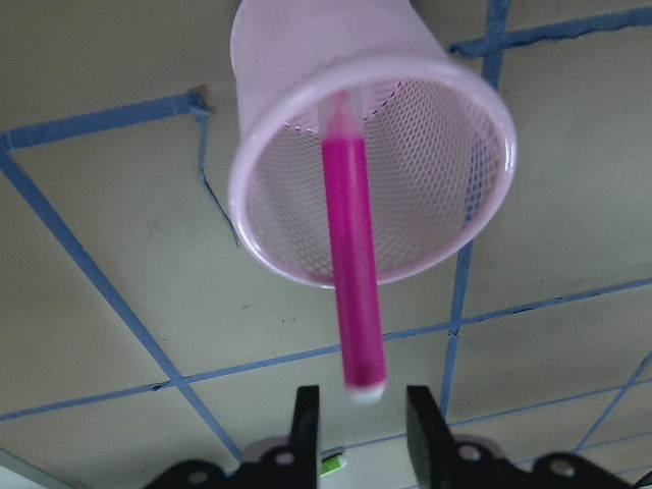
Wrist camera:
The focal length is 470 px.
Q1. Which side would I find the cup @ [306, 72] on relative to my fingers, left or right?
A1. left

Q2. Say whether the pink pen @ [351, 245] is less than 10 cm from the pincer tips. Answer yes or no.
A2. yes

